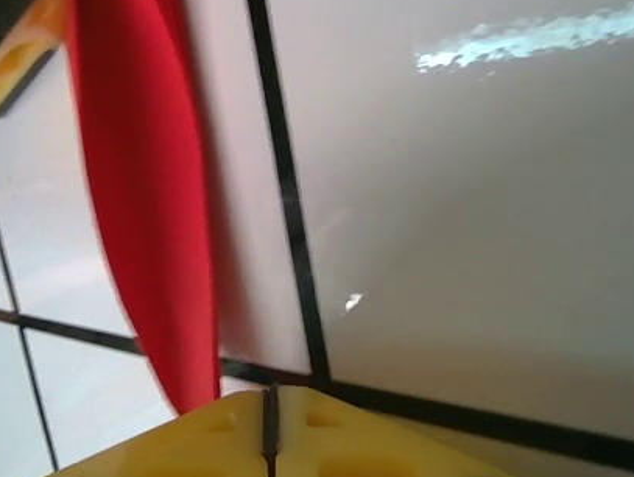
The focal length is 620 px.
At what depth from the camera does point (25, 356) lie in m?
0.161

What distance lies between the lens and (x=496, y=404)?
80 mm

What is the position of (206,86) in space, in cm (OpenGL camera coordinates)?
(-1.7, 2.4, -9.3)

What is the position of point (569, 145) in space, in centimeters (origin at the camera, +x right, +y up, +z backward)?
(2.6, 1.0, -6.6)

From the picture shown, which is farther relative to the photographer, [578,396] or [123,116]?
[123,116]

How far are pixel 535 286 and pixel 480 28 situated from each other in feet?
0.096

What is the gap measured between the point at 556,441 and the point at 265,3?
66 mm

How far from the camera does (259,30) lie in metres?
0.084

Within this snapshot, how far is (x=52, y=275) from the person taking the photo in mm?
140

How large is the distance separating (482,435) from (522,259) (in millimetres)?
25

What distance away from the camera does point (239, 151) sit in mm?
93

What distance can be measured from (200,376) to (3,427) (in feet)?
0.385

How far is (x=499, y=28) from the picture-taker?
6.6cm

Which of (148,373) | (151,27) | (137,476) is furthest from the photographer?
(148,373)

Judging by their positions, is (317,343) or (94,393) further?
(94,393)

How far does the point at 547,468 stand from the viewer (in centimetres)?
7.8

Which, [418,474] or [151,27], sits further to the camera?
[151,27]

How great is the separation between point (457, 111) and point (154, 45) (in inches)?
1.89

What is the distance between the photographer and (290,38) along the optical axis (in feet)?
0.268

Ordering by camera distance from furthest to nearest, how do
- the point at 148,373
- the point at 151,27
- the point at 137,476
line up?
the point at 148,373, the point at 151,27, the point at 137,476

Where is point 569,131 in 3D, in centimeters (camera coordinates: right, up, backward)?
(2.6, 1.1, -6.5)

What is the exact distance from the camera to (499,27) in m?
0.066
